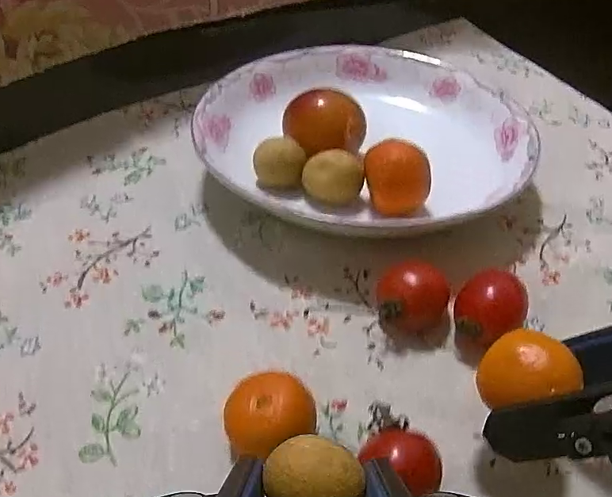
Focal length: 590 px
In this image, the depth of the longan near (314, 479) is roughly 13.6 centimetres.
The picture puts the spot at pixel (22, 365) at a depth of 22.4 centimetres.
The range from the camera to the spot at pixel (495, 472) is 19.2 centimetres.
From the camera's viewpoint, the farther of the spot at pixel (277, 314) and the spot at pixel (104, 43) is the spot at pixel (104, 43).
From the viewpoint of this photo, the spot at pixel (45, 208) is 30.3 centimetres away.
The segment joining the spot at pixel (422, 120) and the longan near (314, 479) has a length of 26.3 centimetres.
